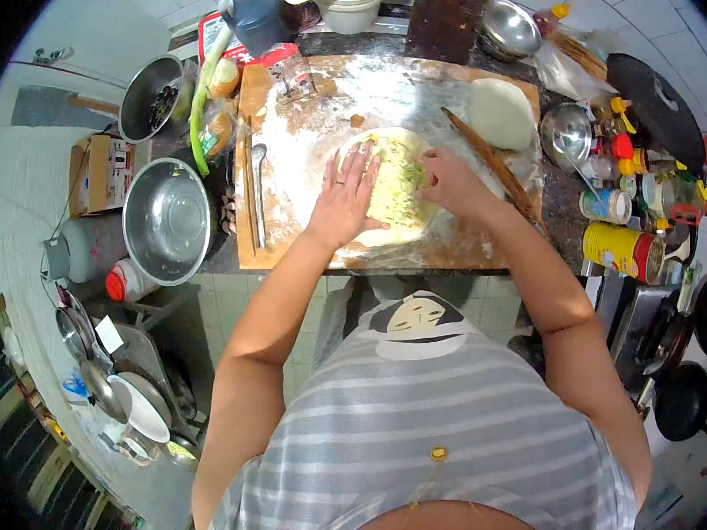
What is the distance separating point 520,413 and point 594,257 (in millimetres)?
557

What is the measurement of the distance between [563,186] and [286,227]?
1.944 ft

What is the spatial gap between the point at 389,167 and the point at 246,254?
0.954 feet

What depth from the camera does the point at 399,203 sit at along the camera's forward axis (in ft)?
1.337

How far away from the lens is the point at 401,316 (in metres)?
0.309

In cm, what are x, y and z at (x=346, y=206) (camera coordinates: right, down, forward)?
(-1.0, -8.3, 38.4)

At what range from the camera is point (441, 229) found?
45.1 cm

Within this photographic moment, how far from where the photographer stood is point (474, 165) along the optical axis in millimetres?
439

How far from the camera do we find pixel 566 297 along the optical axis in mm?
238

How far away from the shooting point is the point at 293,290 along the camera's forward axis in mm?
336

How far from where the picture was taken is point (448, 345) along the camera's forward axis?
8.43 inches

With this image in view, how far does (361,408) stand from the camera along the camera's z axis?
18.3cm

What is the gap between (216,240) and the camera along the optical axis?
1.588 ft

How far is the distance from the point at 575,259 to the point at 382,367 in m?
0.582

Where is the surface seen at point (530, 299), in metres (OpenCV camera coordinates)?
(0.217, 0.043, 0.281)

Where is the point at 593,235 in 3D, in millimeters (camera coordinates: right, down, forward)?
(557, -72, 446)

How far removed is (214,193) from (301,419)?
433 millimetres
